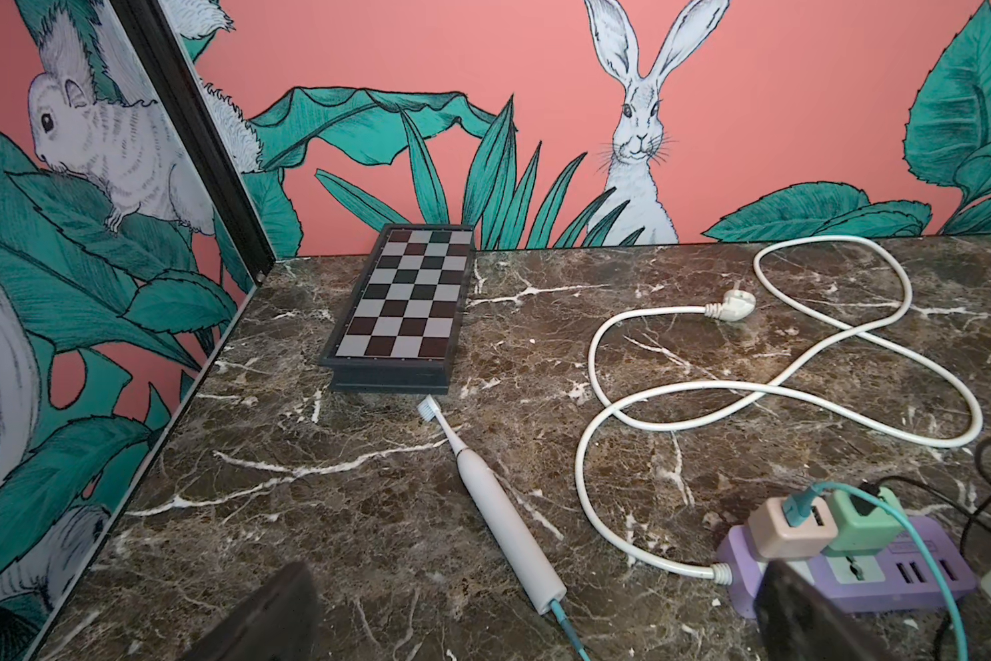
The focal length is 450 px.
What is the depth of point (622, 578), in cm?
33.6
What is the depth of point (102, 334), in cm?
41.3
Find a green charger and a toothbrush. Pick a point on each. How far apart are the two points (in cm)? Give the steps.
Green charger: pixel (870, 529), depth ≈ 28.6 cm
Toothbrush: pixel (546, 590), depth ≈ 31.1 cm
Gap in the image plane ≈ 21.2 cm
Depth gap = 31.1 − 28.6 = 2.5 cm
Total distance = √(gap in the image plane² + depth gap²) = √(21.2² + 2.5²) = 21.3 cm
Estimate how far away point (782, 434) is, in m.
0.42
